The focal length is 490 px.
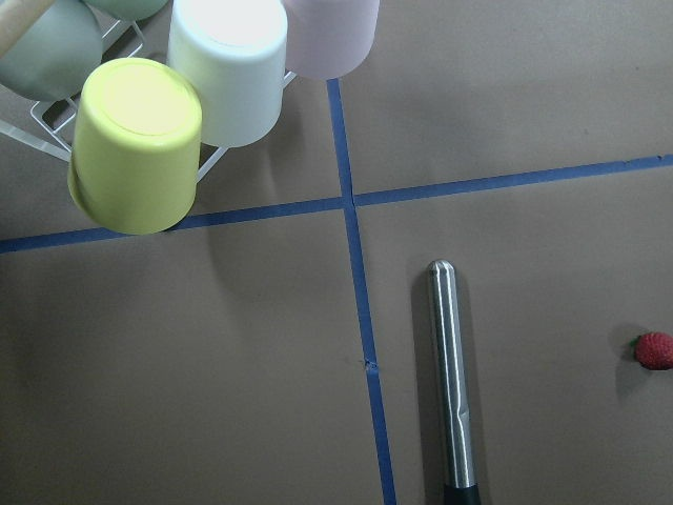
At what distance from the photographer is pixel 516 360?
0.395 metres

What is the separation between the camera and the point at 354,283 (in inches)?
15.47

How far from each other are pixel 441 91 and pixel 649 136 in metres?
0.179

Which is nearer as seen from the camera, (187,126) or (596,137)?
(187,126)

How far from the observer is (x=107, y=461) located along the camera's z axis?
38.0 cm

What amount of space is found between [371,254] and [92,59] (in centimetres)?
23.9

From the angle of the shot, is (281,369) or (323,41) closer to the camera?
(323,41)

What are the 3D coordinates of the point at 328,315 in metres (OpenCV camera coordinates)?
(-0.007, 0.048, 0.391)

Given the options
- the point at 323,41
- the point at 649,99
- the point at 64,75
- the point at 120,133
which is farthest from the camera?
the point at 649,99

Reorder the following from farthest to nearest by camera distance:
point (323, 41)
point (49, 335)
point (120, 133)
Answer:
point (49, 335) → point (323, 41) → point (120, 133)

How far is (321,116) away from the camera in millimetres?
398

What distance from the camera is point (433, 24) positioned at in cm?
40.4

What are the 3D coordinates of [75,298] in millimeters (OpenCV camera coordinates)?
(-206, 34, 384)

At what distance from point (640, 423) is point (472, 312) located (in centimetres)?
16.5

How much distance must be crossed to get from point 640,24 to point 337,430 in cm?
42.2

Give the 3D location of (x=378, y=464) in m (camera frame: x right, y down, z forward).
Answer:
(0.032, 0.166, 0.388)

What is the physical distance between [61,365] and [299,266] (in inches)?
7.90

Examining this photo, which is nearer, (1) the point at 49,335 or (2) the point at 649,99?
(1) the point at 49,335

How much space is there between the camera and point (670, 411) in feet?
1.306

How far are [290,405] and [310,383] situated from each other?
0.023 meters

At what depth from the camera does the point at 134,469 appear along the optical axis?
0.381 metres

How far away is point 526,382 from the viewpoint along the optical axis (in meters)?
0.395

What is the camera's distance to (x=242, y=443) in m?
0.385
